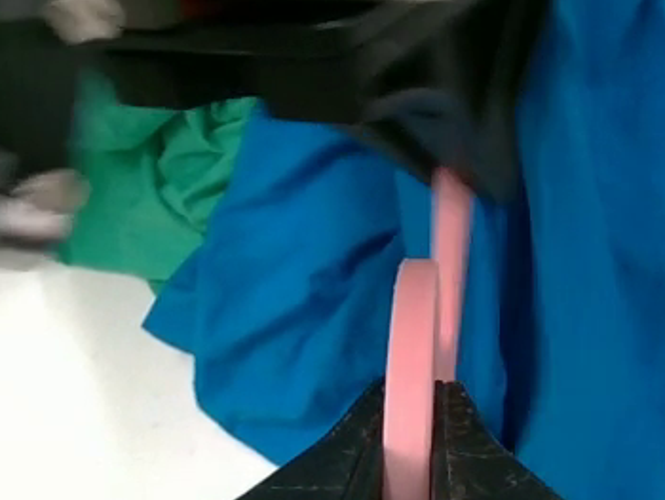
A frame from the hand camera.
Question: dist the spot at pixel (x=626, y=459) to the spot at pixel (x=567, y=373)?
[A] 3.2 centimeters [B] 5.4 centimeters
Answer: B

Question: dist the spot at pixel (x=316, y=346) to the spot at pixel (x=538, y=451)?
[A] 16.0 centimeters [B] 24.0 centimeters
Answer: A

Question: dist the spot at pixel (x=90, y=179) to the spot at pixel (x=382, y=259)?
[A] 18.1 centimeters [B] 25.4 centimeters
Answer: B

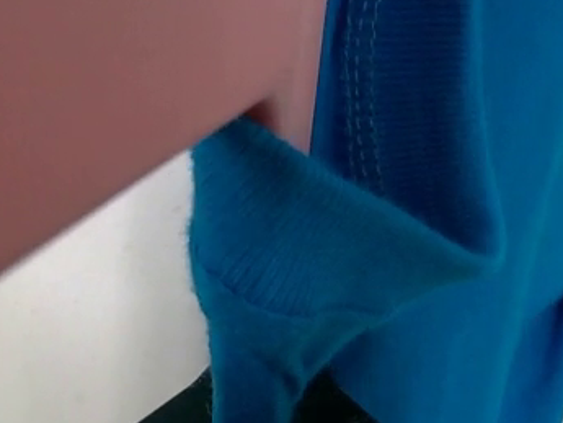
Question: dist the spot at pixel (x=555, y=102) to the spot at pixel (x=98, y=280)?
[A] 30.1 centimeters [B] 19.2 centimeters
Answer: B

Question: dist the spot at pixel (x=281, y=209) to the spot at pixel (x=124, y=420)?
[A] 80.9 centimeters [B] 156.1 centimeters [C] 41.9 centimeters [D] 21.7 centimeters
Answer: D

Question: dist the spot at pixel (x=529, y=87) to the spot at pixel (x=547, y=304)?
[A] 1.7 centimeters [B] 7.4 centimeters [C] 15.3 centimeters [D] 3.6 centimeters
Answer: B

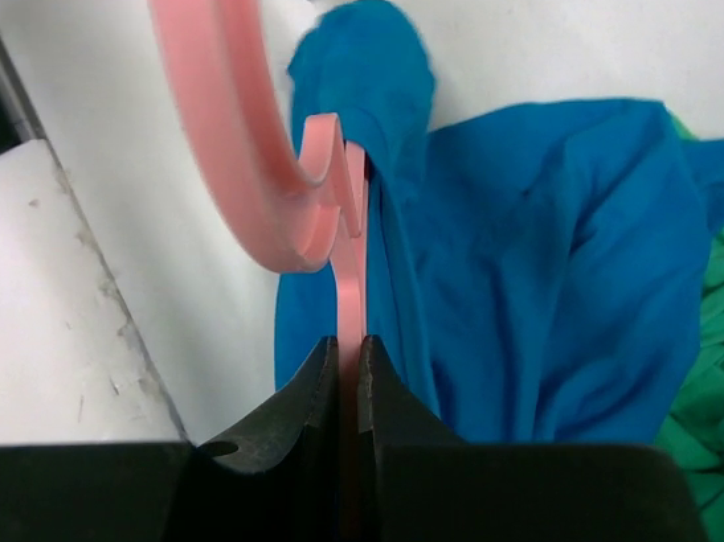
Question: dist the spot at pixel (x=629, y=411) to the spot at pixel (x=275, y=62)?
[A] 34.7 centimeters [B] 15.8 centimeters [C] 76.2 centimeters [D] 167.4 centimeters
Answer: A

Question: dist the spot at pixel (x=674, y=537) to the spot at pixel (x=715, y=41)?
[A] 10.4 centimeters [B] 49.9 centimeters [C] 22.8 centimeters
Answer: B

Question: dist the spot at pixel (x=551, y=31) to the spot at pixel (x=185, y=393)?
[A] 38.7 centimeters [B] 80.4 centimeters [C] 167.2 centimeters [D] 347.4 centimeters
Answer: A

